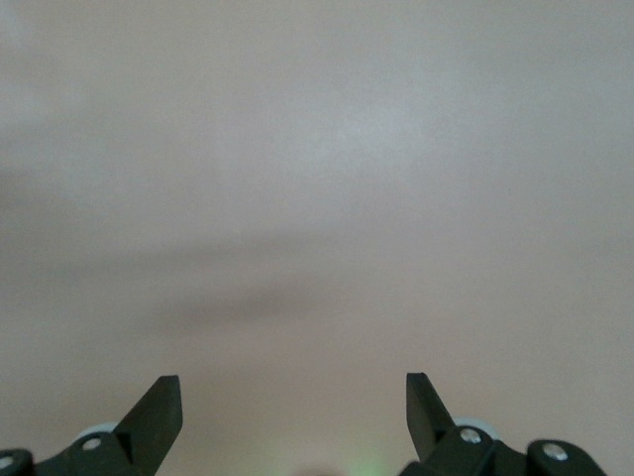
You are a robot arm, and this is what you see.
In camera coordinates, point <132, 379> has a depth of 67 cm.
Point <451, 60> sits 60 cm from the camera.
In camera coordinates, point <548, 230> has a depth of 64 cm.
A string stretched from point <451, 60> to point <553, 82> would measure 17 cm.
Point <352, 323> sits 66 cm from the camera.
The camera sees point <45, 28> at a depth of 58 cm.
